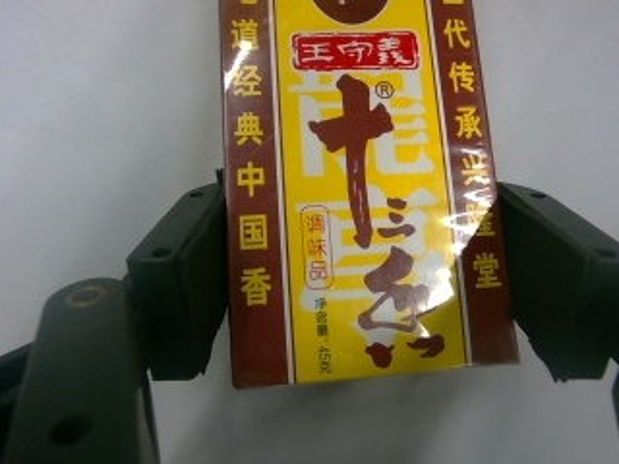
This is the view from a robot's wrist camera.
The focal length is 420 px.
- Now find how far the point at 374,435 is from the red-and-yellow seasoning box located at 364,194.
- 6.2 cm
- Tell me the distance from the viewpoint to the red-and-yellow seasoning box located at 364,194.
- 7.9 cm
- Report the depth value at the point at 147,267.
- 6.2 cm
